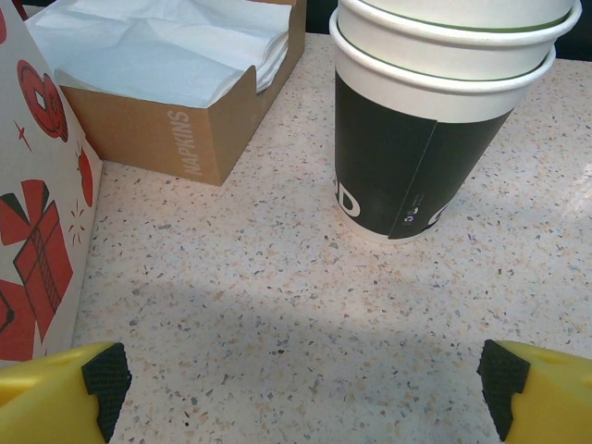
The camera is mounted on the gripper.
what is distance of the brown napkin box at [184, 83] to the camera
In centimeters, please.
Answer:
23 cm
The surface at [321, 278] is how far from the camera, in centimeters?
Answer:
20 cm
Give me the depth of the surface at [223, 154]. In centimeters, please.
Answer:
23 cm
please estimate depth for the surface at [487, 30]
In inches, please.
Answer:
4 in
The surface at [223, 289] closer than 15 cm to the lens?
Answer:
no
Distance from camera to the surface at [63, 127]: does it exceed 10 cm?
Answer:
yes
